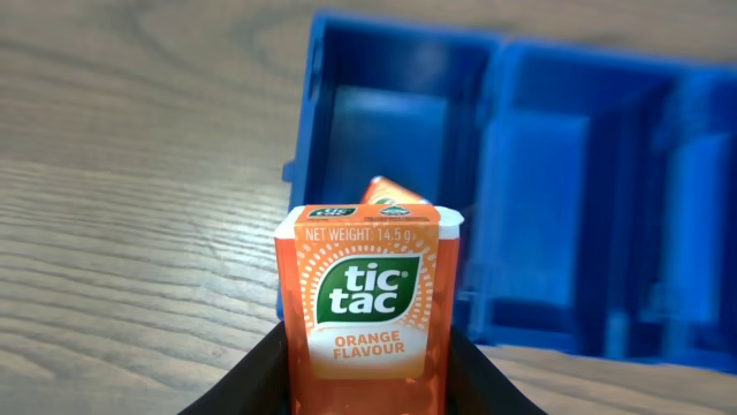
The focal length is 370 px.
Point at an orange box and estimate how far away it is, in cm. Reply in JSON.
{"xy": [366, 255], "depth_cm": 7.1}
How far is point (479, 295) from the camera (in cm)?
16.9
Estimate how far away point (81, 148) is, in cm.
24.8
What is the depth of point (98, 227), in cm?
24.7
